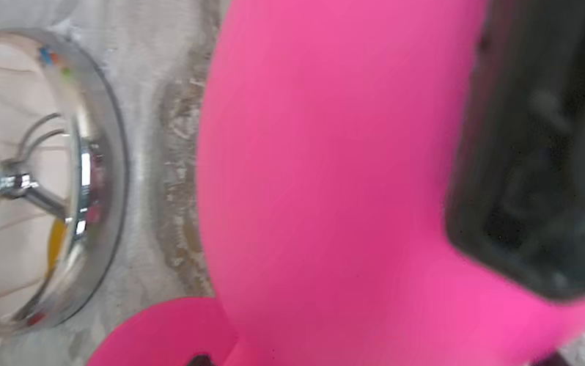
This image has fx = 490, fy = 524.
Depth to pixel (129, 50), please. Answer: About 25.2 cm.
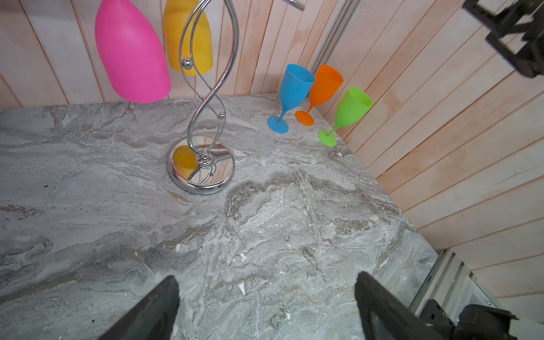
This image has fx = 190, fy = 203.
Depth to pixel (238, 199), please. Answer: About 43.0 cm.
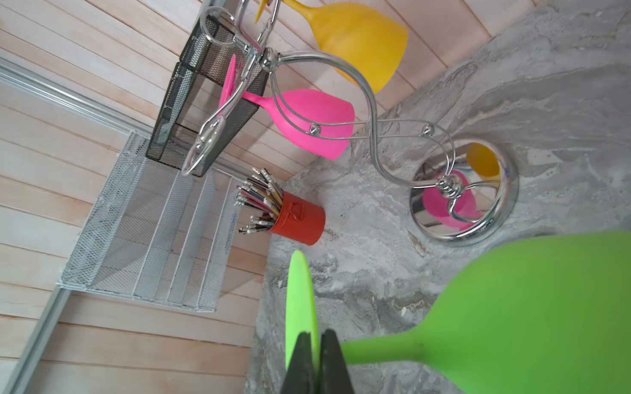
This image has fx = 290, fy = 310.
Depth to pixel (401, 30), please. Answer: About 33.0 cm.
